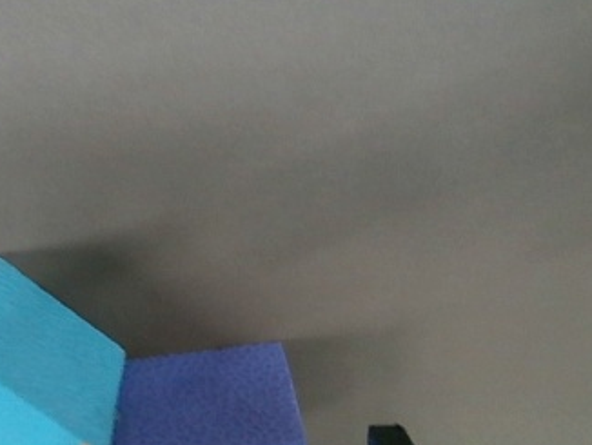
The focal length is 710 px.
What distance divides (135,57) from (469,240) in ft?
0.42

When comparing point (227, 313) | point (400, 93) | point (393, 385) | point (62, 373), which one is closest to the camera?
point (62, 373)

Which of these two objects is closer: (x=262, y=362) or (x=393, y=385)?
(x=262, y=362)

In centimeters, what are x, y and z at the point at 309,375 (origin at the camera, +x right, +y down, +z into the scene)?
(0.4, 5.6, 26.4)

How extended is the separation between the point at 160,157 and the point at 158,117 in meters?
0.01

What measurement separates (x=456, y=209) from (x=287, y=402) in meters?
0.09

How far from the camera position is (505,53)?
0.23 m

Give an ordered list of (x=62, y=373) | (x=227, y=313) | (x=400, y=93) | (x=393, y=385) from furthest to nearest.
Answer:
(x=393, y=385)
(x=227, y=313)
(x=400, y=93)
(x=62, y=373)

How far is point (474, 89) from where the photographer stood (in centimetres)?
23.3

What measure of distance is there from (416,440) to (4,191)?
0.18 meters

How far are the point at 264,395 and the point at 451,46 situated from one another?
0.12 meters

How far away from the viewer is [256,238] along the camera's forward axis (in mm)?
241

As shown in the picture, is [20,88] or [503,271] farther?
[503,271]

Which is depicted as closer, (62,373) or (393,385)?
(62,373)

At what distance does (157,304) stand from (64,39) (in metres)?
0.10

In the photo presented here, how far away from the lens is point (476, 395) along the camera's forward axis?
277mm

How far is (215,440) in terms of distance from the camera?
20.6cm

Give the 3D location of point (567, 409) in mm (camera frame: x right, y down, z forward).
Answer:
(102, 71, 285)

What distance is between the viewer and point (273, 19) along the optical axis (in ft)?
0.70

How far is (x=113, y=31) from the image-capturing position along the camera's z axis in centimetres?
20.8

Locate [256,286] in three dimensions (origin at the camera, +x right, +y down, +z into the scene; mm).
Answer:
(-14, 22, 247)

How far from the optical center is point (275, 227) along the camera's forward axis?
0.788 ft

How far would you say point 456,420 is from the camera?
0.28 meters
